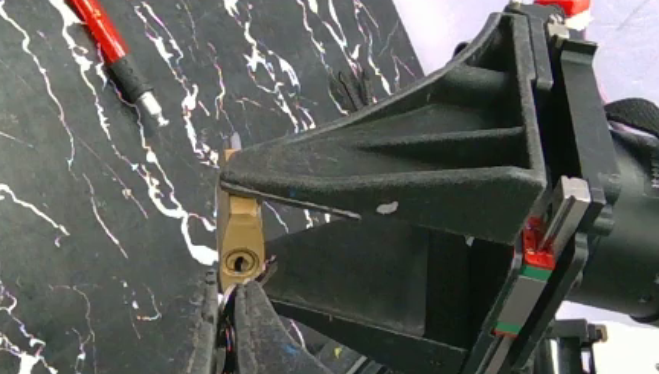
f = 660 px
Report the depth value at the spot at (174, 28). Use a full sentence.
The camera is separated from the spot at (174, 28) by 17.6 in.

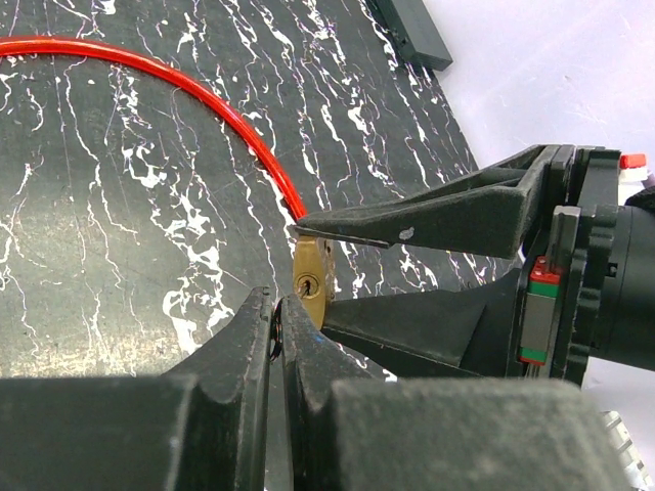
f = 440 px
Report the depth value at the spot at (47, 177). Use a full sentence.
The camera is separated from the spot at (47, 177) by 12.2 in.

